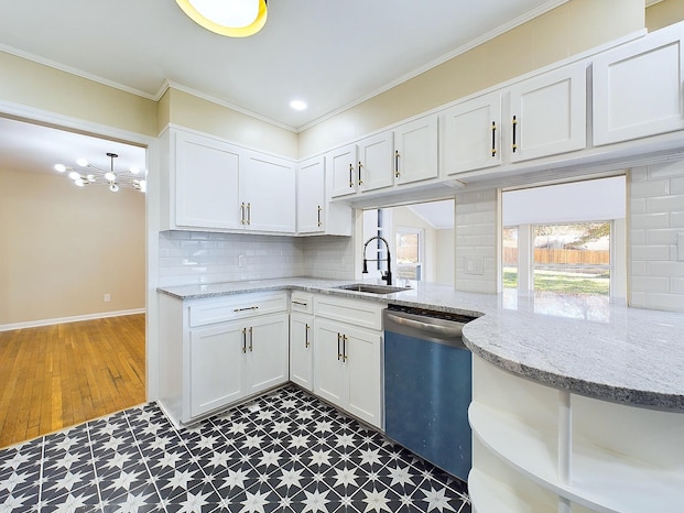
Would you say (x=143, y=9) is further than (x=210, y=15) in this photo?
Yes

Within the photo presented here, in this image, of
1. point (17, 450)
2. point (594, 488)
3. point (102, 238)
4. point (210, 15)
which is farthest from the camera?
point (102, 238)

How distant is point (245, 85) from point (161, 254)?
154 cm

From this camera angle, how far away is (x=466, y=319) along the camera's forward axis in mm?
1547

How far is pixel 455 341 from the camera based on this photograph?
5.07ft

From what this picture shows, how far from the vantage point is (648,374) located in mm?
692

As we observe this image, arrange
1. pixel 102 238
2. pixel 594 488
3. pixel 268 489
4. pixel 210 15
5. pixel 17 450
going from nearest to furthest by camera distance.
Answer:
1. pixel 594 488
2. pixel 210 15
3. pixel 268 489
4. pixel 17 450
5. pixel 102 238

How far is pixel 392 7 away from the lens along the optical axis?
1609mm

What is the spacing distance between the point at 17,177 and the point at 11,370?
3358 millimetres

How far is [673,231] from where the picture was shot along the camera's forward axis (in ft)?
4.62

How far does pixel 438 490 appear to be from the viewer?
5.10ft

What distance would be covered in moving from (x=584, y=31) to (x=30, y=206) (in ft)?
23.1

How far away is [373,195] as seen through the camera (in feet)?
8.21

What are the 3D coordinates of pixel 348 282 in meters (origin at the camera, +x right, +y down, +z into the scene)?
(0.06, 0.24, 2.82)

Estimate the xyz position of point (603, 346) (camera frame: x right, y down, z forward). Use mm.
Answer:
(811, 278, 918)

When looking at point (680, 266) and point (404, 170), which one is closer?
point (680, 266)

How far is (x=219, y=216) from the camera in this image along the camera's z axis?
253cm

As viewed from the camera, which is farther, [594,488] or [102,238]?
[102,238]

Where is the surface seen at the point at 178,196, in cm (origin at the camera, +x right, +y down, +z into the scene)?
(-126, -47, 231)

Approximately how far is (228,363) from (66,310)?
15.7 ft

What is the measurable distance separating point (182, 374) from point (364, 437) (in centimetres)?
132

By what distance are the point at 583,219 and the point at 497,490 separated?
3941 mm

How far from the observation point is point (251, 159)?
2.74 m
